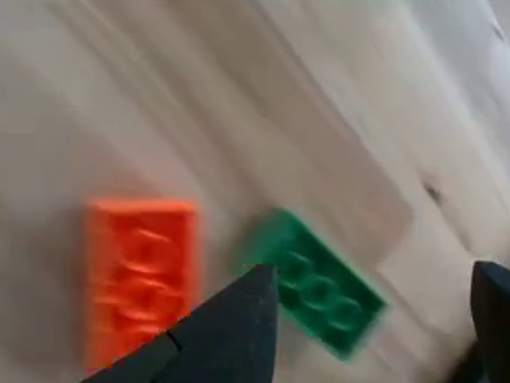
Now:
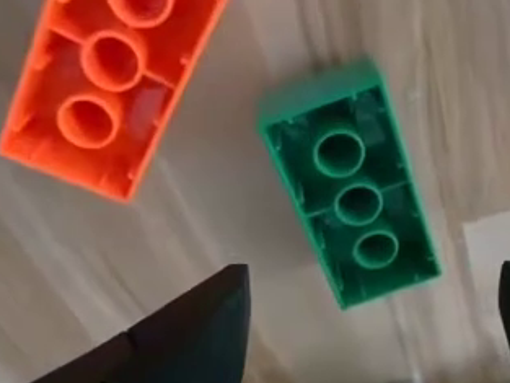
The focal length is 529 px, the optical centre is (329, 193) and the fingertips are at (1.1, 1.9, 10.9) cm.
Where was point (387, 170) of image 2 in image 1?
[325, 263]
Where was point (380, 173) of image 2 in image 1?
[321, 267]
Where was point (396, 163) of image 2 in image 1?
[328, 258]
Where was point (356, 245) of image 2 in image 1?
[330, 318]
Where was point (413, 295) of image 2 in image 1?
[377, 328]
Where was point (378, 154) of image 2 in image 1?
[315, 257]
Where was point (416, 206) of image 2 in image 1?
[352, 273]
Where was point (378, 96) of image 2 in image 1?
[298, 228]
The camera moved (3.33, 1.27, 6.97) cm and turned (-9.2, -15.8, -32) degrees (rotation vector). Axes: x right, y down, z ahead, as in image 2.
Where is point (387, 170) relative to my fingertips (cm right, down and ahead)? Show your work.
Match in image 1: (325, 263)
Lens distortion: small
Corrected for the turn = (325, 263) rotated by (9.2, 15.8, 32) degrees = (452, 210)
Parallax in x = 452 - 387 = 65 px
Pixels from centre = 452 - 329 = 123 px
Depth = (focal length * move right - pixels from centre * move ahead) / parallax = (529 * 3.33 - 123 * 6.97) / 65 = (1761.57 - 857.31) / 65 = 904.26 / 65 = 13.9 cm
Right of the camera = (x - centre x) * depth / focal length = (387 - 329) * 13.9 / 529 = 1.5 cm
Down from the camera = (y - centre y) * depth / focal length = (170 - 193) * 13.9 / 529 = -0.6 cm
Offset = (right, down, depth) - fingertips = (1.5, -0.6, 13.9) - (1.1, 1.9, 10.9) = (0.4, -2.5, 3.0) cm
Between the fingers? no
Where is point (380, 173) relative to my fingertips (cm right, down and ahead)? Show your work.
Match in image 1: (321, 267)
Lens distortion: small
Corrected for the turn = (321, 267) rotated by (9.2, 15.8, 32) degrees = (446, 211)
Parallax in x = 446 - 380 = 66 px
Pixels from centre = 446 - 329 = 117 px
Depth = (focal length * move right - pixels from centre * move ahead) / parallax = (529 * 3.33 - 117 * 6.97) / 66 = (1761.57 - 815.49) / 66 = 946.08 / 66 = 14.3 cm
Right of the camera = (x - centre x) * depth / focal length = (380 - 329) * 14.3 / 529 = 1.4 cm
Down from the camera = (y - centre y) * depth / focal length = (173 - 193) * 14.3 / 529 = -0.5 cm
Offset = (right, down, depth) - fingertips = (1.4, -0.5, 14.3) - (1.1, 1.9, 10.9) = (0.3, -2.4, 3.4) cm
Between the fingers? no
